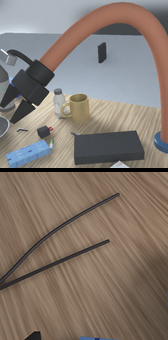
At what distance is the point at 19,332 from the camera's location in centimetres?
29.8

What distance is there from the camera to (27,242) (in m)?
0.376

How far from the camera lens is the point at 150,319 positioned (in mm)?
291

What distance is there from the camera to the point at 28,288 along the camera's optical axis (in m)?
0.331

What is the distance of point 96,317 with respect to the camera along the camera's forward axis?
0.299m

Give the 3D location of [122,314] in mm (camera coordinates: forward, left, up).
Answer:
(298, -54, -82)

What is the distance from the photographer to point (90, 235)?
0.376m

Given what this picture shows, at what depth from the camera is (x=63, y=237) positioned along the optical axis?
378 mm

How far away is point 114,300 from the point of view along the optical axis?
0.310 meters

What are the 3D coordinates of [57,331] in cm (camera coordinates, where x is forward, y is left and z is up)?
(29.4, 3.5, -10.0)

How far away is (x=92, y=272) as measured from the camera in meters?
0.337

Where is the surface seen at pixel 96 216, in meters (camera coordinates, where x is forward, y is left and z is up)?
(0.398, -0.023, 0.071)
